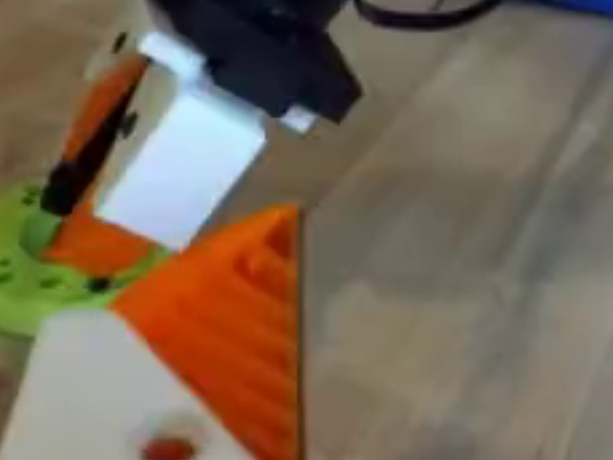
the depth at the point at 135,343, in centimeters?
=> 13.2 cm.
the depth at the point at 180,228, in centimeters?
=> 32.4 cm.
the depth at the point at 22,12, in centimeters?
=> 60.2 cm.
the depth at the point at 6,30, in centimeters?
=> 58.2 cm.
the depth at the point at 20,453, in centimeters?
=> 11.3 cm.
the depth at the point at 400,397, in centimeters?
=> 38.4 cm.
